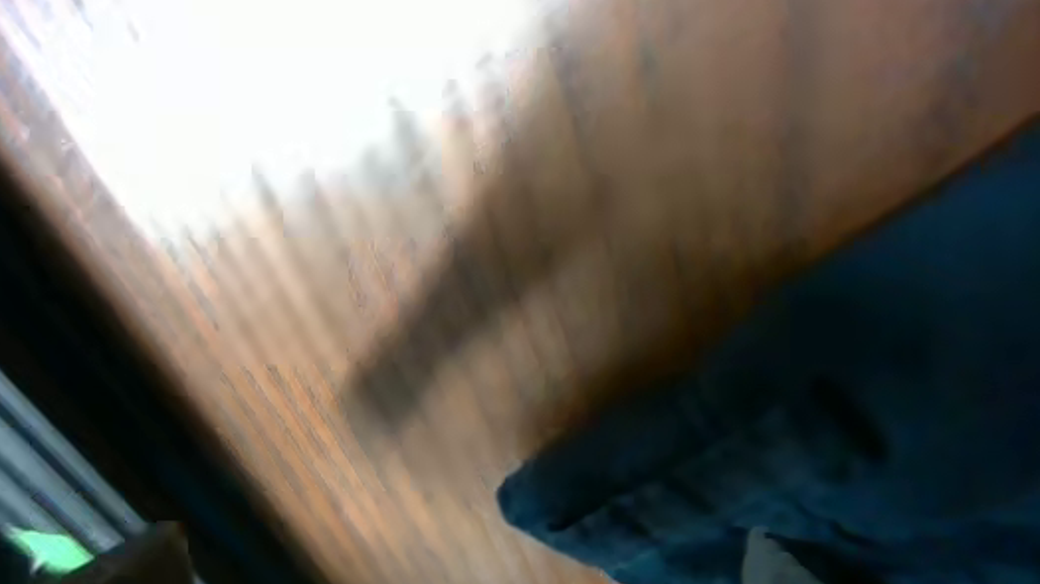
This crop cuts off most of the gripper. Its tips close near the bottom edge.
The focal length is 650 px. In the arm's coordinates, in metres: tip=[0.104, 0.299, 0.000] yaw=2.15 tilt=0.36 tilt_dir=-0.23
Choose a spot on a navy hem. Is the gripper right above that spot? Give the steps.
Navy hem: pixel (617, 503)
Going straight down, the gripper lands at: (494, 484)
Offset right in the image: about 0.020 m
Offset up in the image: about 0.007 m (measured in the arm's xy plane; from this camera angle, the point appears below the landing spot)
Image right, in the arm's axes = (cos(yaw), sin(yaw)) = (cos(2.15), sin(2.15)) = (-0.547, 0.837)
Image up, in the arm's axes = (-sin(yaw), cos(yaw)) = (-0.837, -0.547)
Move = offset right * image right + offset up * image up = 0.020 * (-0.547, 0.837) + 0.007 * (-0.837, -0.547) = (-0.017, 0.013) m
New position = tip + move = (0.104, 0.299) + (-0.017, 0.013) = (0.087, 0.312) m
Length of the move = sqrt((-0.017)^2 + 0.013^2) = 0.021 m
Lined up (within 0.02 m)? 0.021 >= 0.02, so no
